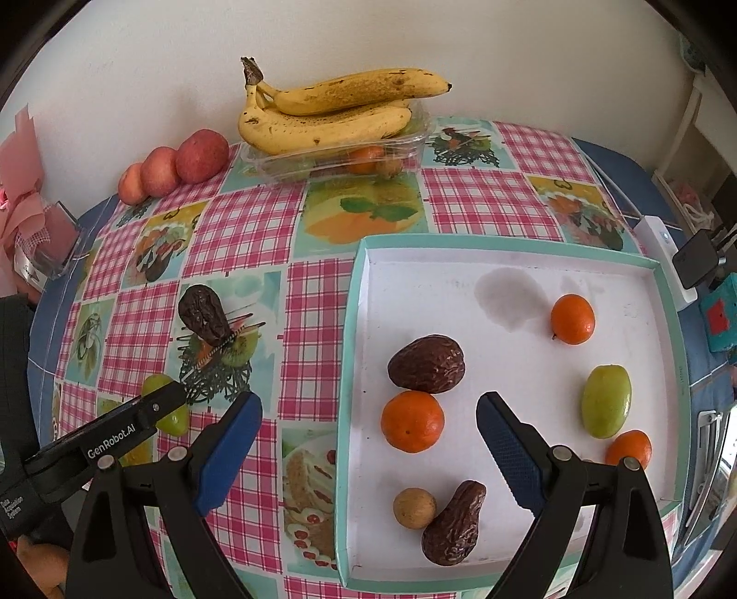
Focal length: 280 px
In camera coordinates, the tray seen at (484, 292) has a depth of 0.192 metres.
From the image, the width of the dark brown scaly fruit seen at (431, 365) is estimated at 0.044 metres.
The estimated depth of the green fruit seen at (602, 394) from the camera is 0.127 metres.
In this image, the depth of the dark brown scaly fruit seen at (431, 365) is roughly 0.151 metres.
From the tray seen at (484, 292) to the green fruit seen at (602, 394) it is 0.112 metres.
